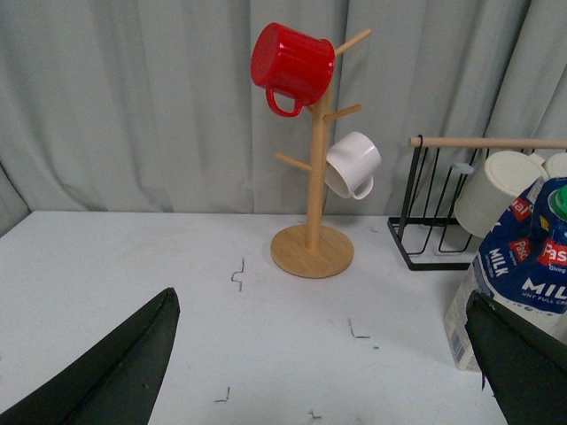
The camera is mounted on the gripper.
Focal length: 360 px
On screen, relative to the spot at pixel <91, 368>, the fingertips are higher.
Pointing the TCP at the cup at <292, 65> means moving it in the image up.
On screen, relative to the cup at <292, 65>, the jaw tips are lower.
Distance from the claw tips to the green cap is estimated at 27.1 cm.
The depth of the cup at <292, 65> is 36.1 cm.
